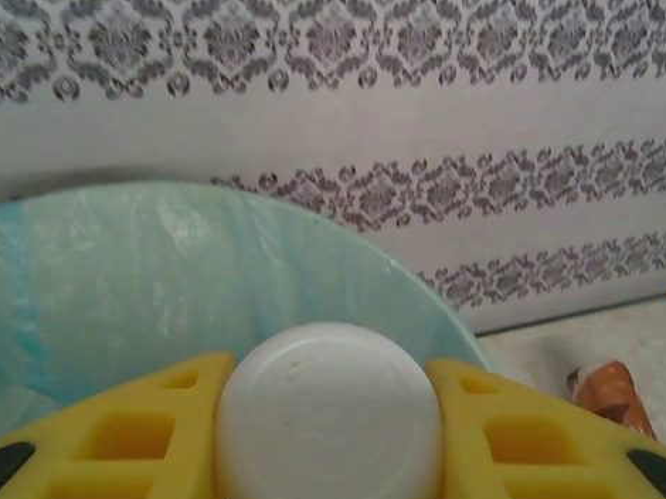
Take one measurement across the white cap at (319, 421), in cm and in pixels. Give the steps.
Real size ≈ 2.9 cm
Edges: (216, 421), (439, 421)
Size in pixels = 439 - 216 = 223 px
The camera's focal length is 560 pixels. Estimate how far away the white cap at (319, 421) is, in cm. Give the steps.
Distance from the camera = focal length · real size / size in pixels = 560 · 2.9 / 223 = 7.3 cm
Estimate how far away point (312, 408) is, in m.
0.072
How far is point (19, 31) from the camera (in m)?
0.275
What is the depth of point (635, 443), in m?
0.065
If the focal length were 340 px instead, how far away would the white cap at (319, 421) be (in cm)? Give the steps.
Distance from the camera = focal length · real size / size in pixels = 340 · 2.9 / 223 = 4.4 cm
